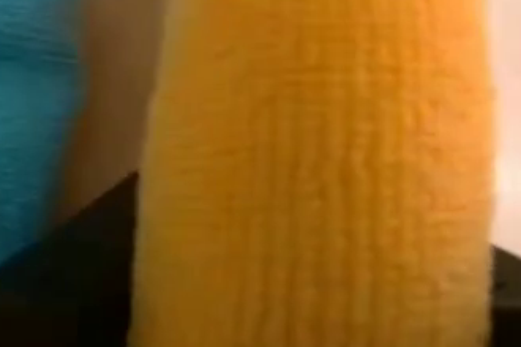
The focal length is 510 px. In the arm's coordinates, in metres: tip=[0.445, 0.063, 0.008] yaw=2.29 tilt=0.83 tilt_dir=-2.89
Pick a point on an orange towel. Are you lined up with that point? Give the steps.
Orange towel: at (313, 270)
Going straight down, the gripper lands at: (250, 186)
Error right in the image ≈ -0.019 m (as if seen from straight overhead; perspective puts the point's pixel right of the landing spot)
Error up in the image ≈ -0.019 m
Image right, in the arm's axes = (cos(yaw), sin(yaw)) = (cos(2.29), sin(2.29)) = (-0.659, 0.752)
Image up, in the arm's axes = (-sin(yaw), cos(yaw)) = (-0.752, -0.659)
Move = error right * image right + error up * image up = -0.019 * (-0.659, 0.752) + (-0.019) * (-0.752, -0.659) = (0.027, -0.002) m
Goal = tip + move = (0.445, 0.063) + (0.027, -0.002) = (0.472, 0.061) m
Distance to move = sqrt(0.027^2 + (-0.002)^2) = 0.027 m
Lined up (within 0.02 m)? 0.027 >= 0.02, so no
